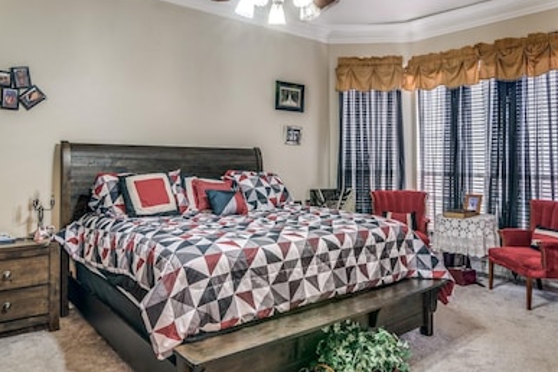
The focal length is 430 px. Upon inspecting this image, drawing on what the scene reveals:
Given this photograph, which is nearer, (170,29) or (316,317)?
(316,317)

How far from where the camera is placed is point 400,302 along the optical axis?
286cm

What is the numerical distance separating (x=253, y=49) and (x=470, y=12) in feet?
8.08

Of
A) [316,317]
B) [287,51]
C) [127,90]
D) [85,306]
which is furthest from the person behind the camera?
[287,51]

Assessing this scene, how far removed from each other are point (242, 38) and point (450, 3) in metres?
2.31

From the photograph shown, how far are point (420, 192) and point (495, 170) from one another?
32.1 inches

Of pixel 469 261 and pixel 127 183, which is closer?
pixel 127 183

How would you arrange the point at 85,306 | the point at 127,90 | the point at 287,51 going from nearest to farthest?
the point at 85,306 → the point at 127,90 → the point at 287,51

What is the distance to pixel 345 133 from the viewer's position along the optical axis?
5.44 metres

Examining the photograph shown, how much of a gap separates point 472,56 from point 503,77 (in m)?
0.43

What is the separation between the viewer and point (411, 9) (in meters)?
4.71

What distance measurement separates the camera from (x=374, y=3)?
4541 millimetres

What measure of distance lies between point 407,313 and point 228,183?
1.93 meters

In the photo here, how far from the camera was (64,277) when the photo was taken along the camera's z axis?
11.4 ft

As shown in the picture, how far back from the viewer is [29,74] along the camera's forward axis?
3429mm

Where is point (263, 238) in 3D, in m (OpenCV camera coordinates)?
(-0.09, 0.30, 2.47)

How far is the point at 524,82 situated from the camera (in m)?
4.34

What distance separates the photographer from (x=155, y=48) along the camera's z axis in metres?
4.07

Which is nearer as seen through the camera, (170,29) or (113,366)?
(113,366)

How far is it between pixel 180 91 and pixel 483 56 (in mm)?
3267

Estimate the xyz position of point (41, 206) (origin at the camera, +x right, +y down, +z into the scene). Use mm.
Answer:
(-1915, 158, 3495)

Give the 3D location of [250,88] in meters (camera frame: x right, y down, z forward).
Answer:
(-0.32, -1.11, 4.76)

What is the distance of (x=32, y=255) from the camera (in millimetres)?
3103
